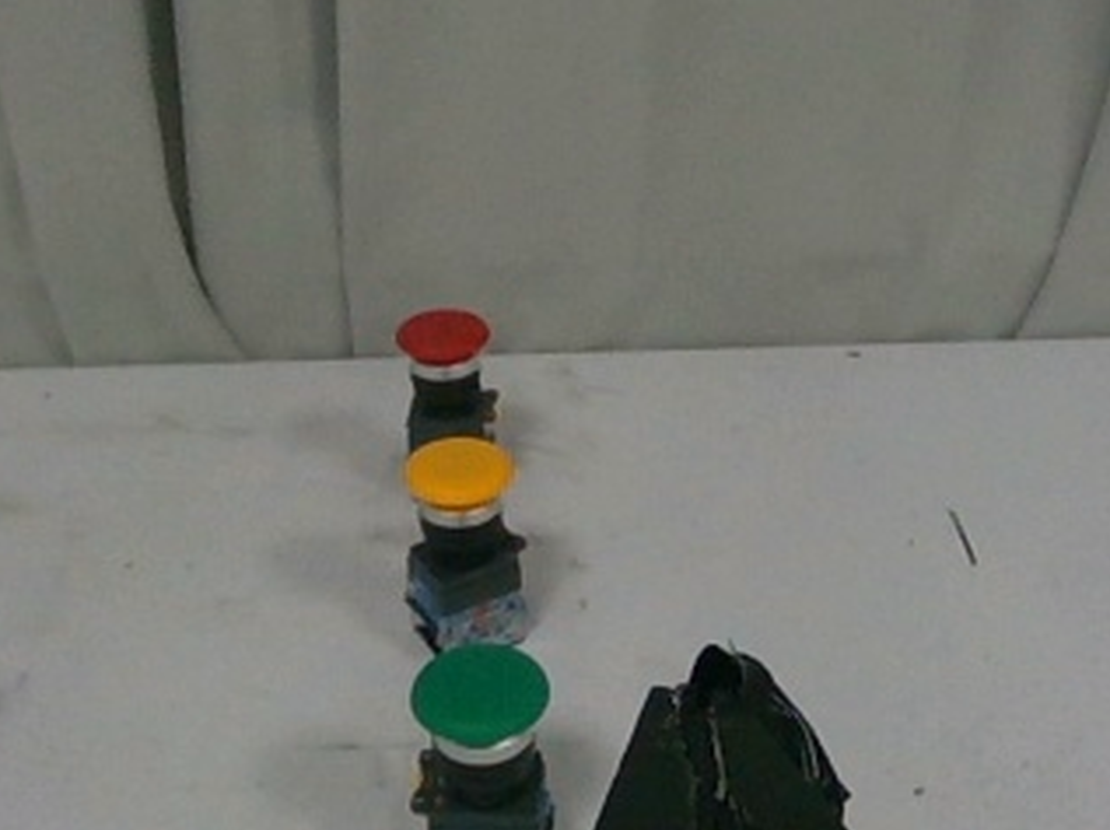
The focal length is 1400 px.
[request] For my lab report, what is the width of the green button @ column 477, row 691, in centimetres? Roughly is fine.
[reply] Probably around 4 cm.
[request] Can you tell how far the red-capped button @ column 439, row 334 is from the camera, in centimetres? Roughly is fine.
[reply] That's 56 cm.
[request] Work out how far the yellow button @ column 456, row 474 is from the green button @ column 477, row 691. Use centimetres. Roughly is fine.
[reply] That's roughly 11 cm.
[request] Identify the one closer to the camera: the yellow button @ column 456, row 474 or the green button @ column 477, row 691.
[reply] The green button is nearer.
